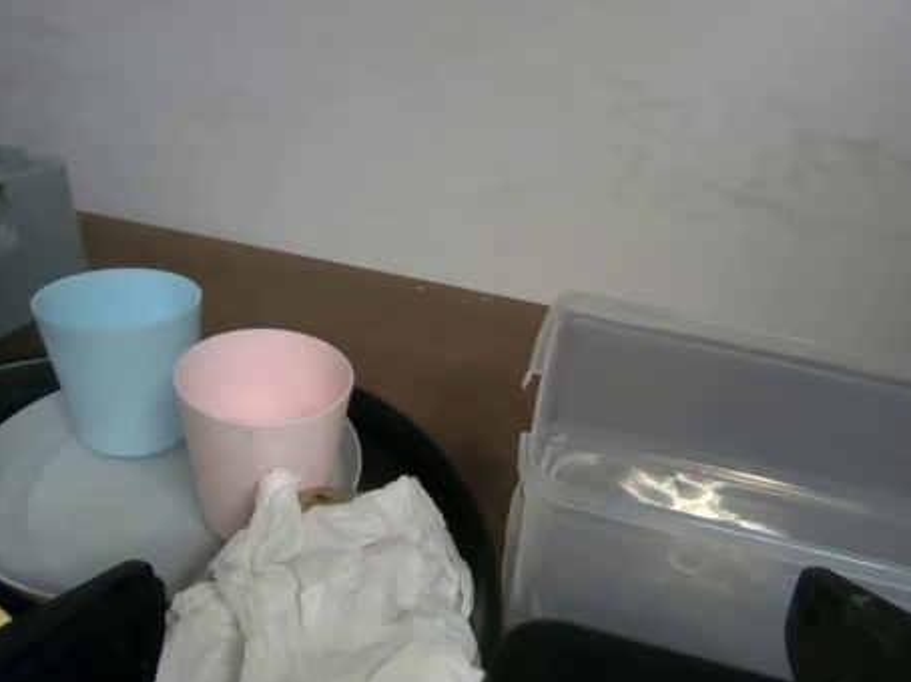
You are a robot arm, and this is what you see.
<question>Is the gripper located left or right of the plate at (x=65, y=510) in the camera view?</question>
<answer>Right.</answer>
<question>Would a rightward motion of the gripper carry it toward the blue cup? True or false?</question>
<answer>False.</answer>
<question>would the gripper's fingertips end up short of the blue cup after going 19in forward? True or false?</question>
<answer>False.</answer>
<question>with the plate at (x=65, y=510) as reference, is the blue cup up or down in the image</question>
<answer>Up.</answer>
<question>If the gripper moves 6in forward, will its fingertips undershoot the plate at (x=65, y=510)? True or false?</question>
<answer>True.</answer>
